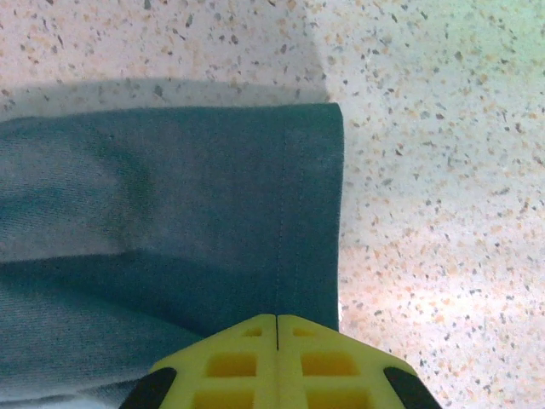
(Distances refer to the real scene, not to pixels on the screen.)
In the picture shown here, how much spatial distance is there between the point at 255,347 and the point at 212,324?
0.189ft

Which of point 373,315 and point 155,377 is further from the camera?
point 373,315

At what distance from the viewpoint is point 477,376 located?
158 millimetres

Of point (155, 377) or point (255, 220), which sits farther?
point (255, 220)

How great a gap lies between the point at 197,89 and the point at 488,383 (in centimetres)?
18.8

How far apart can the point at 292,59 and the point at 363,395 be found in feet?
0.377

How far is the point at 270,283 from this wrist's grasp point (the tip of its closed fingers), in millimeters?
33

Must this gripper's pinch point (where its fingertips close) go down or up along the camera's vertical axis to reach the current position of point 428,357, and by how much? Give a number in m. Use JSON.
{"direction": "down", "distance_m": 0.035}

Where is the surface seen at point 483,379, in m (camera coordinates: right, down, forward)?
(0.101, 0.082, 0.158)

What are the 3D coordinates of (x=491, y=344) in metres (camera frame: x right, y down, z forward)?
(0.103, 0.064, 0.155)

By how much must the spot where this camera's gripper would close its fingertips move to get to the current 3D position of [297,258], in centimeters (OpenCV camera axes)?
(0.8, -1.6, 3.3)

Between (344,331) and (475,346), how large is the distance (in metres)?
0.064

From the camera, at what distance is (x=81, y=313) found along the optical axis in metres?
0.111

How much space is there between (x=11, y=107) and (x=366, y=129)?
137 mm

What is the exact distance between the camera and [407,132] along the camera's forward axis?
13.6 centimetres

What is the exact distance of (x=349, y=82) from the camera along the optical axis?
13.1 cm

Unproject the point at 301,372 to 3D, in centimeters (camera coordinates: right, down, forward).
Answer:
(0.5, 3.1, 6.2)

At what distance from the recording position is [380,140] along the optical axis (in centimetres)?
13.6

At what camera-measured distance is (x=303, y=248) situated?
126mm

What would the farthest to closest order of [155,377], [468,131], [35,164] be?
[468,131] > [35,164] > [155,377]

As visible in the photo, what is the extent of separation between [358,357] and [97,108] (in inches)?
4.86

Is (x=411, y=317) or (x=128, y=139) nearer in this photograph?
(x=128, y=139)

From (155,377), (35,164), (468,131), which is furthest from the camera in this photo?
(468,131)

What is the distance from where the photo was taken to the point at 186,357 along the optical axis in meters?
0.067

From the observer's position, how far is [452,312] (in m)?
0.151

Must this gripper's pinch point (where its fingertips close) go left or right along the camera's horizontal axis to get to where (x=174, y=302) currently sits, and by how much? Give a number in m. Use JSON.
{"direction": "left", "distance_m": 0.038}

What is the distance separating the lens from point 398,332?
0.495ft
